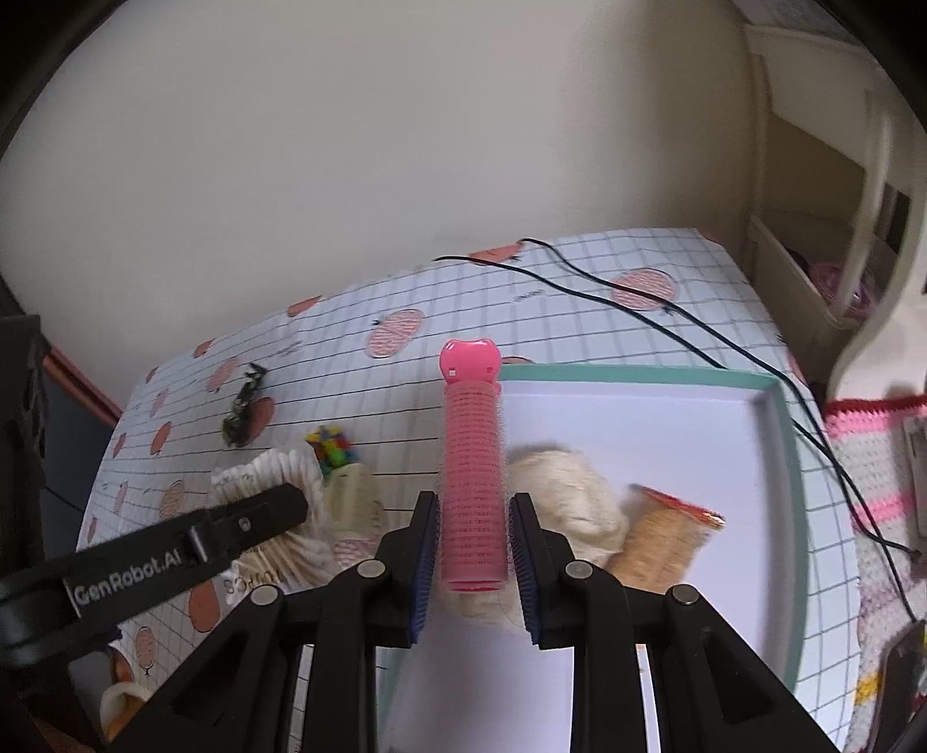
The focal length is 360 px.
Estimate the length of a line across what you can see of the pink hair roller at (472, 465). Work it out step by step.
Actual size ≈ 2.0 cm
Endpoints: (444, 465), (501, 465)
Size in the image = 501 - 444 = 57 px
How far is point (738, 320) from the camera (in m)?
0.249
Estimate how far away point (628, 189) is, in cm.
34.7
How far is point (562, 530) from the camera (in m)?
0.171
